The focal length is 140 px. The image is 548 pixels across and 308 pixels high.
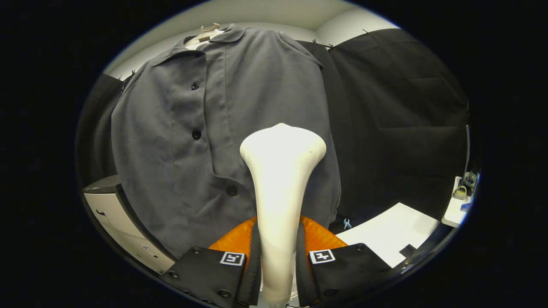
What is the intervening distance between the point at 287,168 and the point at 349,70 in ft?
4.185

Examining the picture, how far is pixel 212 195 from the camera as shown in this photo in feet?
0.606

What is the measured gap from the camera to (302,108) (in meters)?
0.197

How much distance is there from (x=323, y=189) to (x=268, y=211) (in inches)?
4.79

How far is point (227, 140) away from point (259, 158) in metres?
0.078

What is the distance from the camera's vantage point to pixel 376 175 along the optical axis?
2.718 ft

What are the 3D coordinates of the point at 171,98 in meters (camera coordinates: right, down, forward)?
(-0.181, -0.121, 0.164)

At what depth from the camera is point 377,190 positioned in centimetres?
82.4

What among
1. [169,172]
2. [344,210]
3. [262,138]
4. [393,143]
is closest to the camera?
[262,138]

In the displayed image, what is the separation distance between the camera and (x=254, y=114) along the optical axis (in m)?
0.198

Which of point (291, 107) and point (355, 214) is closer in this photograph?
point (291, 107)

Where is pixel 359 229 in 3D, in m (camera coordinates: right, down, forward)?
(0.292, 0.285, 0.377)

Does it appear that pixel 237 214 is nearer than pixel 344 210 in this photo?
Yes

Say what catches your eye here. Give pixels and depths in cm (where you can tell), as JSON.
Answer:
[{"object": "white garment steamer", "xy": [280, 180], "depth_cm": 12.7}, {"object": "hanger", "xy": [209, 33]}, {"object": "grey shirt", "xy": [179, 140], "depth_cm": 17.4}, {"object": "white bench", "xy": [385, 235]}]

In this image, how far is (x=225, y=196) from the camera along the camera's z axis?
18.8cm

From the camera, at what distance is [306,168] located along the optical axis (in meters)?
0.139

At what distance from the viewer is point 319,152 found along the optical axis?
15.4 cm

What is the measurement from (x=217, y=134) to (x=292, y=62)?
19.7 centimetres
